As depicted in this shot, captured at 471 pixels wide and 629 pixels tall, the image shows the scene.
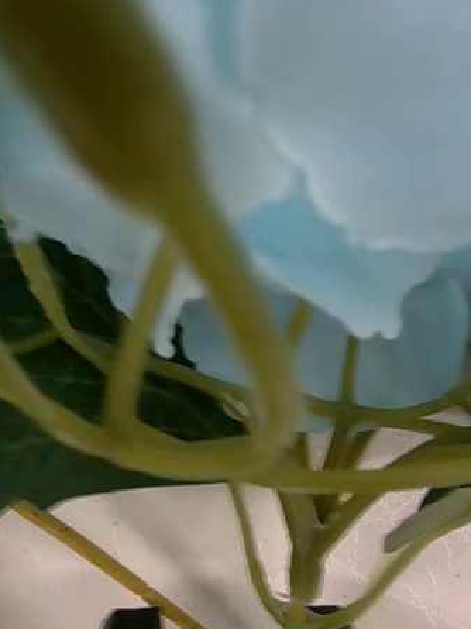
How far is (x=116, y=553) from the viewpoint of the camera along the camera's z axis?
11.3 centimetres

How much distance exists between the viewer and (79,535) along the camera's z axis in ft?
0.370

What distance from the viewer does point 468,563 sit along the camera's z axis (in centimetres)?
10.9

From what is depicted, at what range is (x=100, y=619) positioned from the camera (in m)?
0.117

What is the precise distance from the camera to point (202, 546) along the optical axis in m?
0.112

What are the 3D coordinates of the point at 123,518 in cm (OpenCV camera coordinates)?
(-2.3, 4.2, 11.1)

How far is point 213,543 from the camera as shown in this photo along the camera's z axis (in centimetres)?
11.1

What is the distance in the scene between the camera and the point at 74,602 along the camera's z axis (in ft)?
0.382

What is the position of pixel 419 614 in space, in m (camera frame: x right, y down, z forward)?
(0.038, 0.062, 0.112)

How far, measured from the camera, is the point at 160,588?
11.4cm

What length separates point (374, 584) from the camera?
4.37 inches

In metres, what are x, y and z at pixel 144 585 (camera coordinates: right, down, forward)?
(-0.019, 0.058, 0.115)
